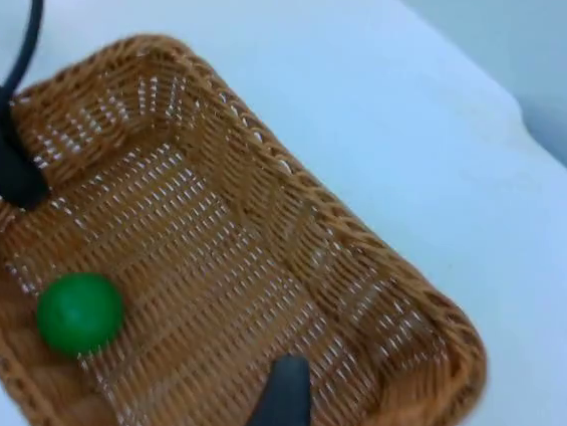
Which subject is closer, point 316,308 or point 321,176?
point 316,308

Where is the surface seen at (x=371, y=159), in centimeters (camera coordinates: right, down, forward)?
(8.9, -5.4, 61.7)

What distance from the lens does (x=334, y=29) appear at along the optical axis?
27.82 inches

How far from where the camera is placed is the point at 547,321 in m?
0.544

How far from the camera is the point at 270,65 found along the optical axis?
0.667 metres

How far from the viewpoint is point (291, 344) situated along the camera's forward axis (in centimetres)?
46.9

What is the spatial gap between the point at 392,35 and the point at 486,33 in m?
0.101

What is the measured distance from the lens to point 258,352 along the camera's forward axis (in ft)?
1.517

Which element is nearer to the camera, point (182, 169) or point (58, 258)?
point (58, 258)

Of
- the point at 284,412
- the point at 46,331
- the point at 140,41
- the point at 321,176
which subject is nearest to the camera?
the point at 284,412

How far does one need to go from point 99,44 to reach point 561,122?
496 millimetres

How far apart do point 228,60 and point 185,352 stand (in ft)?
1.116

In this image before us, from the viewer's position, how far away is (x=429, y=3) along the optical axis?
28.43 inches

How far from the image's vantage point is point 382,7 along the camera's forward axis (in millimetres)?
735

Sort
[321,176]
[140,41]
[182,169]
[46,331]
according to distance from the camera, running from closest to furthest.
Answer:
[46,331], [140,41], [182,169], [321,176]

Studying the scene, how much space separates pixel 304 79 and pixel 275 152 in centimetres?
25.7

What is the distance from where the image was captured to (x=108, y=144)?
0.508m

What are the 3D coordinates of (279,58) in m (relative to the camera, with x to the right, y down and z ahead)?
(-0.004, -0.168, 0.674)

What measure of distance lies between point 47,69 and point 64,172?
0.189 meters

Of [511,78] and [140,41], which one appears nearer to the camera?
[140,41]

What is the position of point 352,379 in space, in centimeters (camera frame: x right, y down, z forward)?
(5.2, 12.6, 46.0)

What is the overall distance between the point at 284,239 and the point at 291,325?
0.221ft

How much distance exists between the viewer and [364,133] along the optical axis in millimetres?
634
